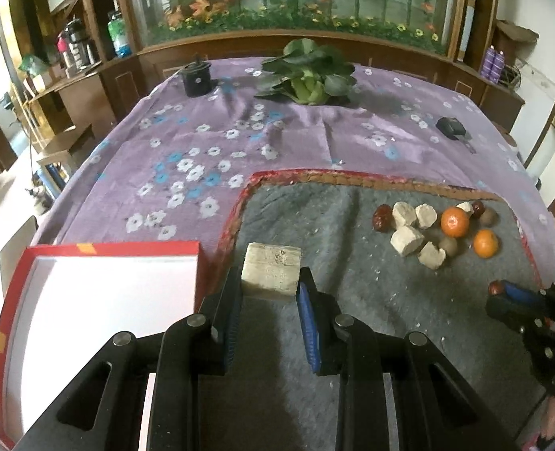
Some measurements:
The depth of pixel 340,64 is 32.9 cm.
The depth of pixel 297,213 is 24.4 cm.
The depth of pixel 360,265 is 21.2 cm.
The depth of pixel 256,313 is 18.5 cm.
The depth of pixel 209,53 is 101.6 cm.
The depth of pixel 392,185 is 26.3 cm.
